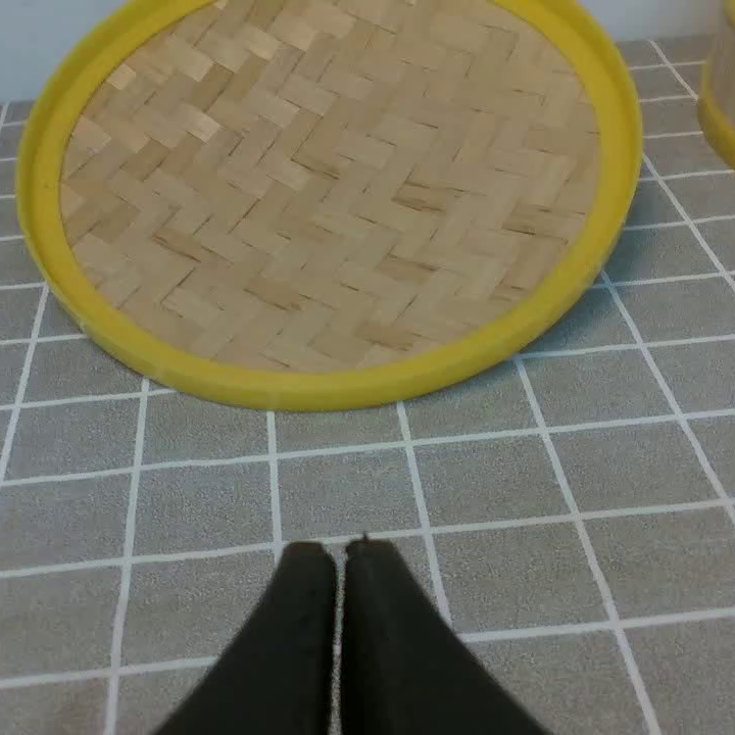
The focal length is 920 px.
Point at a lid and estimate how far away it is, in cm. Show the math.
Pixel: (326, 205)
Opposite edges: (18, 205), (630, 205)
Apparent size = 630 - 18 = 612 px
Physical size ≈ 24.6 cm
Distance from the camera = focal length × physical size / apparent size = 920 × 24.6 / 612 = 37.0 cm
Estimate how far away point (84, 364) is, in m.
0.360
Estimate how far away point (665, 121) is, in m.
0.479
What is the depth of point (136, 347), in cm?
34.6
